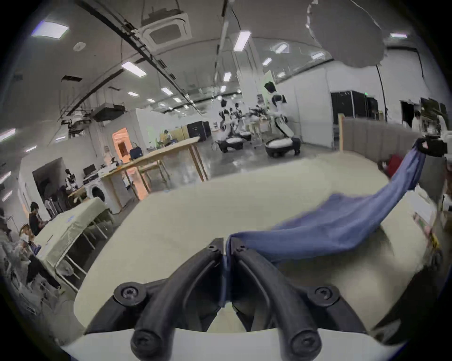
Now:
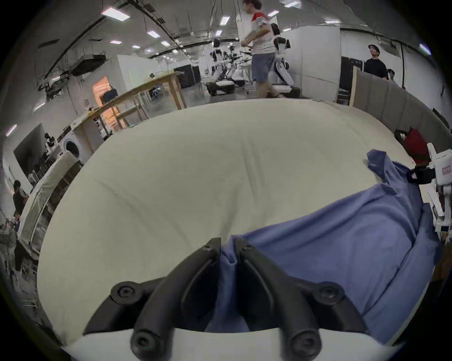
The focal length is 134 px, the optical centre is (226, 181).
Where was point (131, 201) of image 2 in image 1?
[191, 251]
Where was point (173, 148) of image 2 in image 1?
[210, 218]
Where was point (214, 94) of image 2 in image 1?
[225, 151]
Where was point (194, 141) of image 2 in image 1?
[223, 213]
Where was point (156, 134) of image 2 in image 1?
[193, 204]
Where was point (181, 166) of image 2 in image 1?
[219, 231]
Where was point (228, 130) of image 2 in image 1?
[244, 204]
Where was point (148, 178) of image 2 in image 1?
[199, 237]
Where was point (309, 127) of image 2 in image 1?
[298, 193]
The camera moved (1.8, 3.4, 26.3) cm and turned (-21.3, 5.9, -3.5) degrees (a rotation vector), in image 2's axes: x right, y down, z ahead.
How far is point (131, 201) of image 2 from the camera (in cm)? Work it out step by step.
Same point in image 1: (191, 251)
Lens distortion: too large to triangulate
Depth by eye ~ 25.2 cm
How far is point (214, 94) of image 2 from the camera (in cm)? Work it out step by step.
Same point in image 1: (225, 151)
Lens distortion: too large to triangulate
Depth by eye ~ 291.9 cm
